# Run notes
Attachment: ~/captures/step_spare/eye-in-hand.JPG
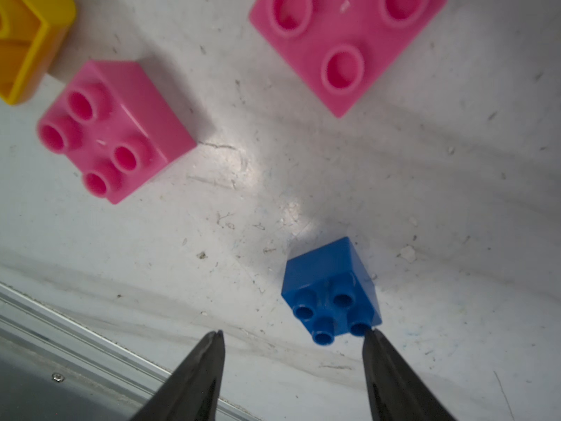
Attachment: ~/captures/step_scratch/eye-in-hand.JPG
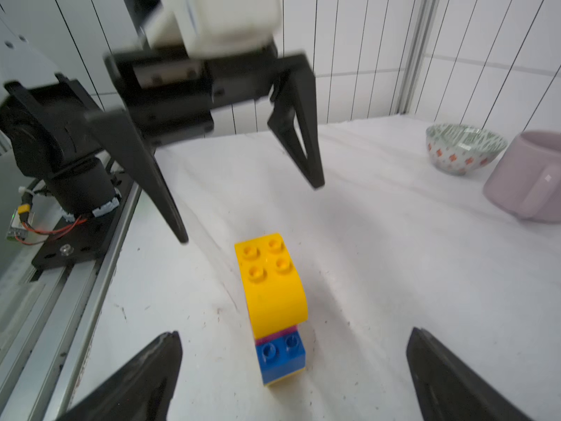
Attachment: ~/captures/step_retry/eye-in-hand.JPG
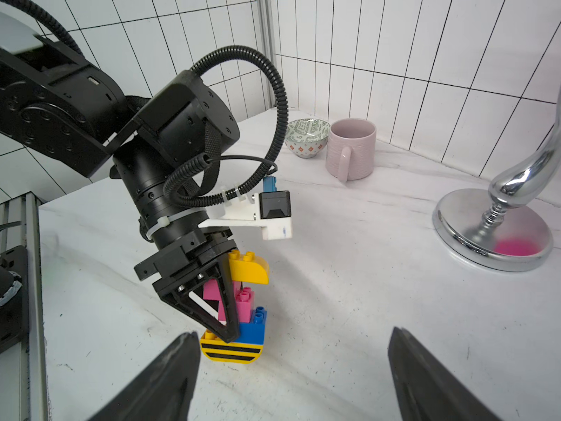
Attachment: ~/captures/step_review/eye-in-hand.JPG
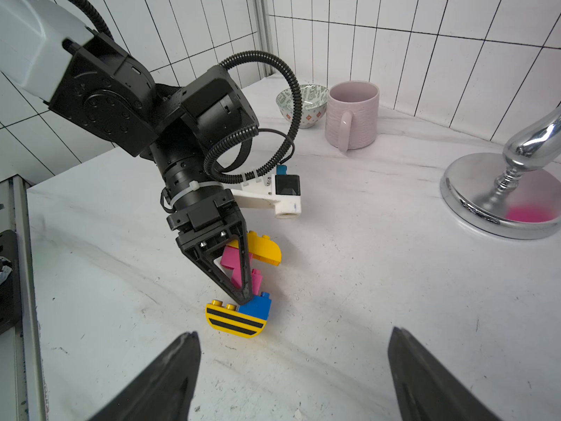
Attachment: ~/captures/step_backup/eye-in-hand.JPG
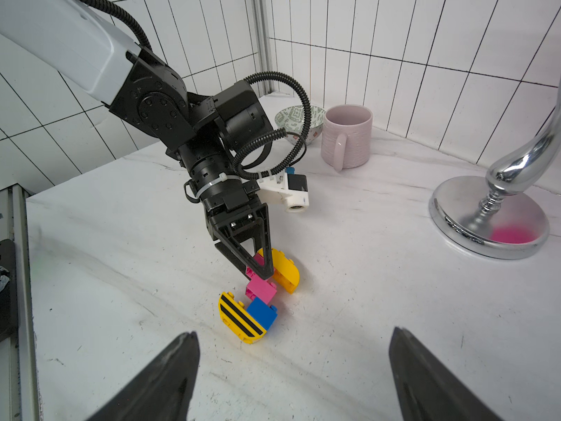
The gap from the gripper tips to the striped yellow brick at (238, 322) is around 18.7 cm.
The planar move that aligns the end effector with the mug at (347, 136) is 9.6 cm right and 0.8 cm up.
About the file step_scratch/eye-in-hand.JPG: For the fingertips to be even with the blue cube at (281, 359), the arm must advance 3.8 cm.
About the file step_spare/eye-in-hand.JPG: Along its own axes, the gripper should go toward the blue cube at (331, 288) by 1.4 cm right and 2.5 cm up.
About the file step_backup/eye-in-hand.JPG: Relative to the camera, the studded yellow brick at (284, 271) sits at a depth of 30.4 cm.
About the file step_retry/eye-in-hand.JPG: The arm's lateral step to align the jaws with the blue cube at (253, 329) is 4.2 cm left.
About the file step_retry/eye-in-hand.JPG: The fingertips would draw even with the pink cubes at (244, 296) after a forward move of 11.6 cm.
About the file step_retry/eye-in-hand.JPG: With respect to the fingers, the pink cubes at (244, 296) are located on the left.
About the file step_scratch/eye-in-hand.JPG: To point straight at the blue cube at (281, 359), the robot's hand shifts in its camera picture down.
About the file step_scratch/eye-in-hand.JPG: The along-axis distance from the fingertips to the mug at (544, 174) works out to 20.2 cm.
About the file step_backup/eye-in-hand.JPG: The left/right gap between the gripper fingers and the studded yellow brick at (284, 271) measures 1.1 cm left.
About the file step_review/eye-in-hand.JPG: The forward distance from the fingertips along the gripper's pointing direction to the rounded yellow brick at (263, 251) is 15.5 cm.
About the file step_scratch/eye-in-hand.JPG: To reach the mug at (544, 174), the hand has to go right.
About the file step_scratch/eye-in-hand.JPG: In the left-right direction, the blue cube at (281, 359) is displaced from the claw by 0.8 cm left.
